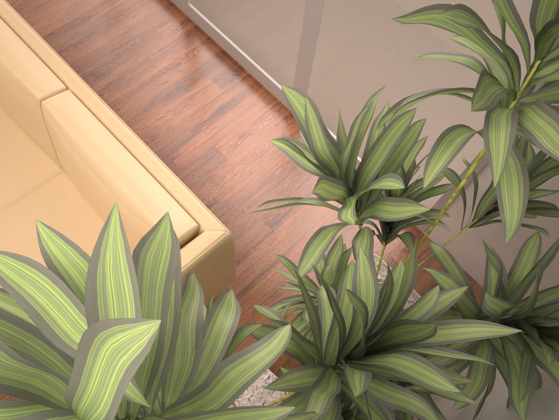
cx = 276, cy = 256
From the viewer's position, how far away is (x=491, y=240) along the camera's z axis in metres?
2.32

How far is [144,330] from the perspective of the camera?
1.24ft

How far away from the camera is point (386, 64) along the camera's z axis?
2.06 metres

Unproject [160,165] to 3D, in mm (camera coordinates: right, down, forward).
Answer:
(-444, -348, 1847)

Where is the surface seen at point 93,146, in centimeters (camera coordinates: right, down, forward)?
(-69, -41, 181)

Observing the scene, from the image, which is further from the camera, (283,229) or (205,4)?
(205,4)

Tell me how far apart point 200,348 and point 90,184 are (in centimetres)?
125

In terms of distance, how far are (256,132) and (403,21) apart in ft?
6.04

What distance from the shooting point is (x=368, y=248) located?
1368 mm

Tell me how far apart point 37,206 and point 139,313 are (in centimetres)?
186

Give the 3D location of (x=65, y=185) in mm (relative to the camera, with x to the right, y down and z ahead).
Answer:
(-975, -331, 2229)

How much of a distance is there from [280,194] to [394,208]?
1.55 metres

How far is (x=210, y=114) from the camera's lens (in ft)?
9.44

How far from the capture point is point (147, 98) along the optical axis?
289cm

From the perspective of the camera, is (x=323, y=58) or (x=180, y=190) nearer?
(x=180, y=190)

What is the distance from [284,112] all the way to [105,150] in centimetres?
138

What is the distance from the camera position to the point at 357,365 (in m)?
1.23

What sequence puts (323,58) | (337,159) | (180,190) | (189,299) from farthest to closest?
(323,58), (180,190), (337,159), (189,299)

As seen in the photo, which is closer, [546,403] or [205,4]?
[546,403]

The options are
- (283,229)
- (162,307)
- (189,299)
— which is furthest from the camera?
(283,229)

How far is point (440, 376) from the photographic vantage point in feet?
3.30

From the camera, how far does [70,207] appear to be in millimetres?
2184

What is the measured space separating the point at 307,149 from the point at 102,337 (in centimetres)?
102
